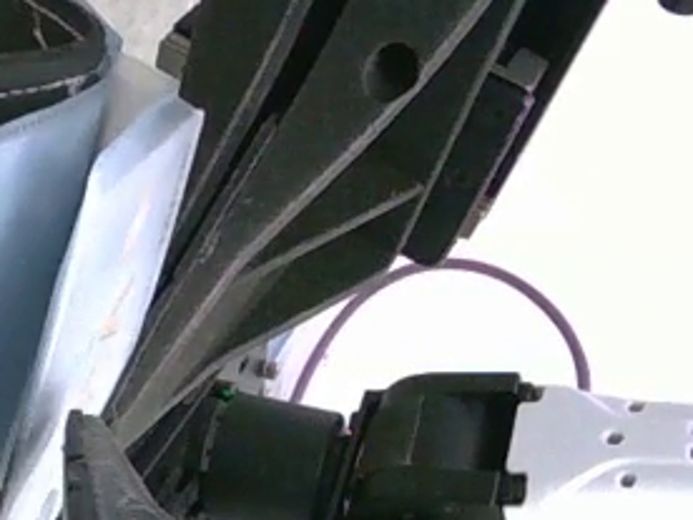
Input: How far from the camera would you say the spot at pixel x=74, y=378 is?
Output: The camera is 154 mm from the spot at pixel x=74, y=378.
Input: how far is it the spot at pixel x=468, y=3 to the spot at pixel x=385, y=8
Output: My estimate is 12 mm.
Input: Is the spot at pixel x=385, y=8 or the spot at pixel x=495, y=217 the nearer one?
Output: The spot at pixel x=385, y=8 sits closer.
